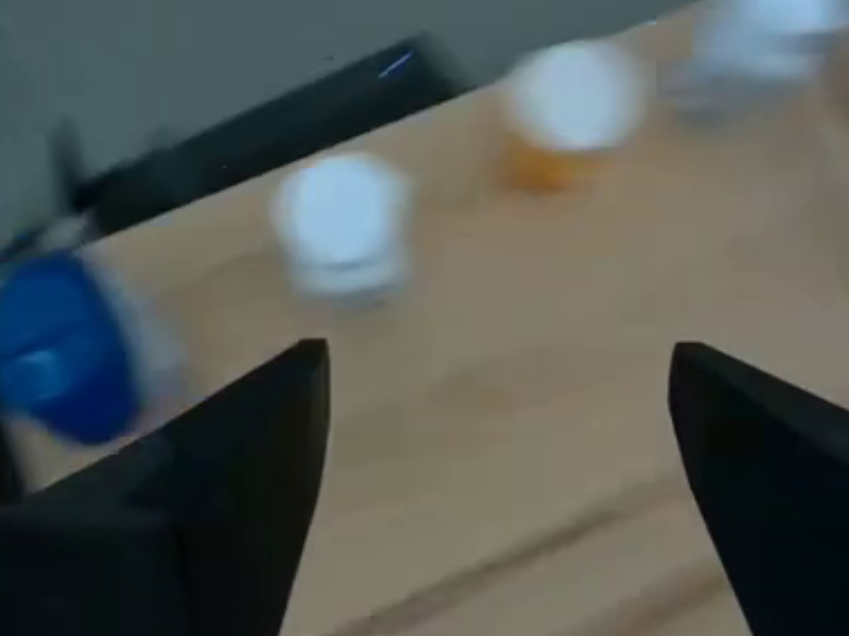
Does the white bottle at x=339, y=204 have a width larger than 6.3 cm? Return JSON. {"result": false}
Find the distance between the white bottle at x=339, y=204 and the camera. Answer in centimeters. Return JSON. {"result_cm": 24.9}
